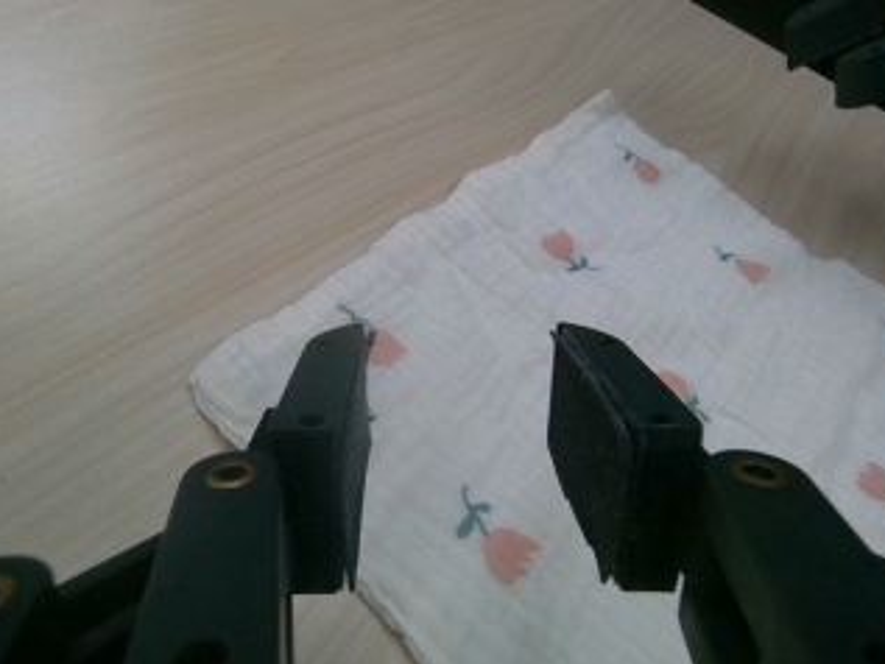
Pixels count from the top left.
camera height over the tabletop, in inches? 6.3
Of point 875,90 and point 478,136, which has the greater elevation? point 875,90
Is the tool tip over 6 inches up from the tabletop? No
